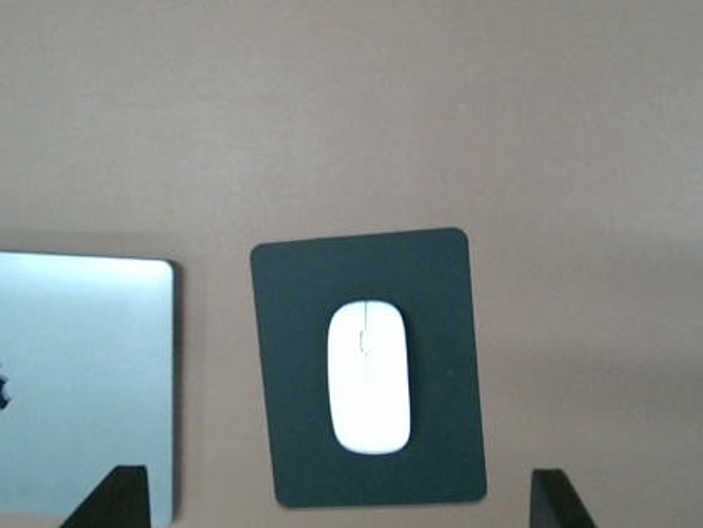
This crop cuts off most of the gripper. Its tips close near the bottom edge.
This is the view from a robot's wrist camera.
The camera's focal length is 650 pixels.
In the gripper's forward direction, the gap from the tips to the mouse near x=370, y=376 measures 0.299 metres.
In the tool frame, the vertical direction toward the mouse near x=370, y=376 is down.
